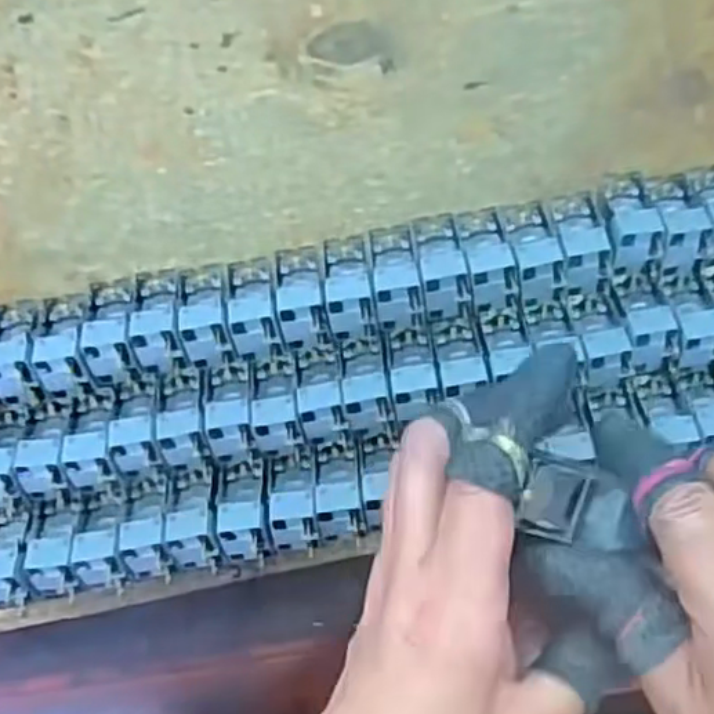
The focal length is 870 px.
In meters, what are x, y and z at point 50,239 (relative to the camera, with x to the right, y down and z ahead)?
(-0.163, -0.059, 0.493)

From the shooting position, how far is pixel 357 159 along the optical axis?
0.49 metres

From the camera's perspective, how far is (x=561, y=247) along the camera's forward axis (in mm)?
430

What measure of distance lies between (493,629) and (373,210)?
0.944 ft

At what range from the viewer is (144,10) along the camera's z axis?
49.7 cm

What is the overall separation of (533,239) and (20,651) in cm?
35.7

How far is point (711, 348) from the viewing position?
42.0cm

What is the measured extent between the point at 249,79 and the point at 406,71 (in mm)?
84

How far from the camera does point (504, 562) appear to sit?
251mm

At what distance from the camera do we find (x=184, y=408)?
17.98 inches

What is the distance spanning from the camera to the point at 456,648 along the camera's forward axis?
0.806 feet

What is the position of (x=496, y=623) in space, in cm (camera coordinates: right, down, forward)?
(4.2, 8.0, 24.8)

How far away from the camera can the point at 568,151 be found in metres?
0.48

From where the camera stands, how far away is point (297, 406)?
428 millimetres

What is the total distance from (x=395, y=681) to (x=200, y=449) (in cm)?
20.8

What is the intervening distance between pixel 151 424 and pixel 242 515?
0.06m

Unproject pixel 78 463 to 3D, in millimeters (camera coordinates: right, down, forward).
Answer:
(-136, 55, 434)

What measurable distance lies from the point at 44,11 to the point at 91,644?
1.117ft
